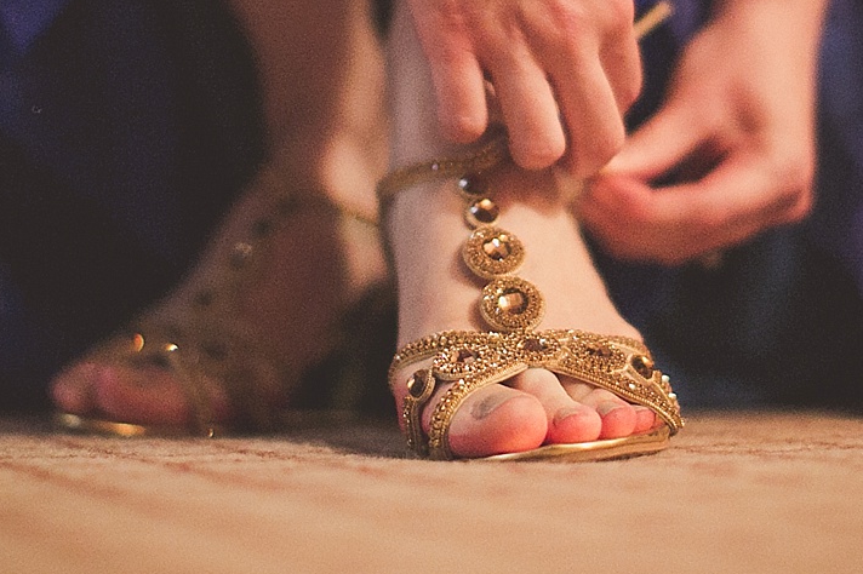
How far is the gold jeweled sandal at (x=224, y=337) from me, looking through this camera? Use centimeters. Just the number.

50.8

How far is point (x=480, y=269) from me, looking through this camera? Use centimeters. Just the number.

44.5

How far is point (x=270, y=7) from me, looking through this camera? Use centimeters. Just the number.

53.9

